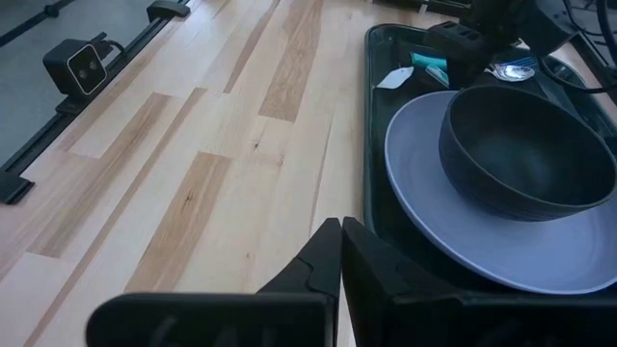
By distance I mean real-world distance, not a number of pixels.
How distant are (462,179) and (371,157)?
9.1cm

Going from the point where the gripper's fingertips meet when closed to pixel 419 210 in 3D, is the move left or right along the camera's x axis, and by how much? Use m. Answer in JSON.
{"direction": "right", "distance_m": 0.097}

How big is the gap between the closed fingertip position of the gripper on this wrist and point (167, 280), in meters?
0.195

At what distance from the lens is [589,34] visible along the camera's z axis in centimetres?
59.7

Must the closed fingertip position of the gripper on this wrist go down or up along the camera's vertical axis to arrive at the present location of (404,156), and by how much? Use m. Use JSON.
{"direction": "up", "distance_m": 0.040}

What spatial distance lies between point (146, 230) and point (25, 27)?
232.5 cm

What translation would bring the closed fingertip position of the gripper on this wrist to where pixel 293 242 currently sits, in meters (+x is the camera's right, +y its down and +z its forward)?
(-0.025, 0.041, 0.172)

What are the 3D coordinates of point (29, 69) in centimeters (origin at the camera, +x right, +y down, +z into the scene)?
(-143.3, -54.5, 159.5)

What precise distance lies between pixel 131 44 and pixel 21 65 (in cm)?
175.3

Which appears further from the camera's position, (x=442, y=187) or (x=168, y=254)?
(x=442, y=187)

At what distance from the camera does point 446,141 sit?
28.4cm

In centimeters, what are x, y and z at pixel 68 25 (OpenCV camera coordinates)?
(-144.5, -90.7, 187.0)

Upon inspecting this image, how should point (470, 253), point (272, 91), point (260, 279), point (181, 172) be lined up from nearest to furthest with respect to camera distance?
point (260, 279) → point (470, 253) → point (181, 172) → point (272, 91)

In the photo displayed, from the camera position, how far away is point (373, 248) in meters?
0.080

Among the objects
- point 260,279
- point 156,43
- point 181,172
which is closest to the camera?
point 260,279

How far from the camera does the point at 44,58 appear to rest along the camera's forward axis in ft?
1.026

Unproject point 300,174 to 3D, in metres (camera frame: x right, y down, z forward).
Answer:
(-0.009, -0.001, 0.329)

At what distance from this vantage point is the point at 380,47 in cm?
49.3

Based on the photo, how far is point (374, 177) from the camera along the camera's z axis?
32.0 cm

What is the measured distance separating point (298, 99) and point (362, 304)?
0.353m

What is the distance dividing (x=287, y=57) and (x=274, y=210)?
0.263 metres

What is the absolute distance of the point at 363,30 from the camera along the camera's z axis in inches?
21.36

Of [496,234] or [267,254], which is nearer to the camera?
[267,254]

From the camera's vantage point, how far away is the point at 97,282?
23.9 cm

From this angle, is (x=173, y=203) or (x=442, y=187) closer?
(x=173, y=203)

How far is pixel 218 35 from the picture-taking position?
474 millimetres

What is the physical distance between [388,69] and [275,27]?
0.198 meters
